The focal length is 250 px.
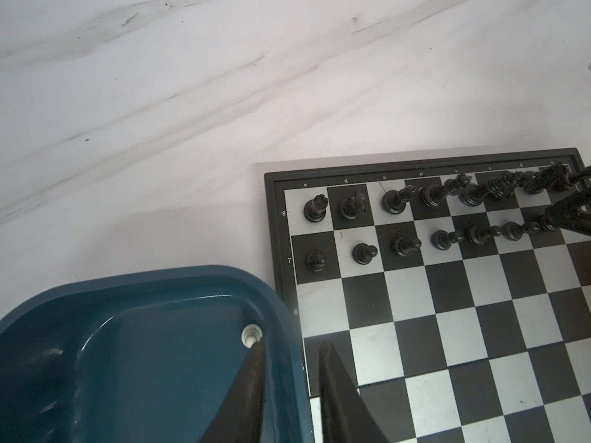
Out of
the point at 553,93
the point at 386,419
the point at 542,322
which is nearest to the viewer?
the point at 386,419

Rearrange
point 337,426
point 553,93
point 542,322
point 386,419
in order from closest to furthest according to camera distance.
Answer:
point 337,426 → point 386,419 → point 542,322 → point 553,93

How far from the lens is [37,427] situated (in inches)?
5.94

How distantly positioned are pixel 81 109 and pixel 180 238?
0.145 metres

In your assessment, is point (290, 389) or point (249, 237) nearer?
point (290, 389)

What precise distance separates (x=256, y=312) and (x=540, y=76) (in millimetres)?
410

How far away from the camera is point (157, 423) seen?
17.6cm

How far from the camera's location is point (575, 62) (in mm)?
310

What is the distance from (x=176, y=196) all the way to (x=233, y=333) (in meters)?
0.117

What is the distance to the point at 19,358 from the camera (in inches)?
5.44

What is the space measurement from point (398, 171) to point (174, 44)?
0.818ft

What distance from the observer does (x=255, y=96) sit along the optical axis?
24.4cm

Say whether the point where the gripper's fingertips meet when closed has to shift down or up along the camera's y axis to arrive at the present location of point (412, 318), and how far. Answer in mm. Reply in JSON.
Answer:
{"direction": "down", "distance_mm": 22}

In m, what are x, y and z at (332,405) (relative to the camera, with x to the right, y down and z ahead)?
(0.010, 0.047, 0.069)

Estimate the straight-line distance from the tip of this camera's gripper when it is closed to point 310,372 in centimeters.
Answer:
10.0

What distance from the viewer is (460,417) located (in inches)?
7.34

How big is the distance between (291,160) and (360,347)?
158 millimetres

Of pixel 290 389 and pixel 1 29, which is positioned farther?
pixel 1 29

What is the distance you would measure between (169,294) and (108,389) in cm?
7.2

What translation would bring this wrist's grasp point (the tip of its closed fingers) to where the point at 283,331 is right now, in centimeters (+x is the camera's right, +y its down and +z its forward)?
(-0.5, 1.0, 4.8)

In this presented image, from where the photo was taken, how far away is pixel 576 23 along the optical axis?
325 millimetres

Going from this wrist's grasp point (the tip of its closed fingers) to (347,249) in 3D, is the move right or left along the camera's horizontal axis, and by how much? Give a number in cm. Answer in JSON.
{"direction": "right", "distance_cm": 4.3}

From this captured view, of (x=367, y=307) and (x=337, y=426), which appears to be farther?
(x=367, y=307)

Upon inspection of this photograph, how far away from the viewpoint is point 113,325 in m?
0.184

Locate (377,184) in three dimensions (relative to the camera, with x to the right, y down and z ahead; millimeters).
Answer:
(72, -31, 217)

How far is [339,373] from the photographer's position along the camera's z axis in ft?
0.250

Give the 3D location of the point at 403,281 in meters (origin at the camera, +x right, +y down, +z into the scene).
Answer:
(0.087, 0.045, 0.202)
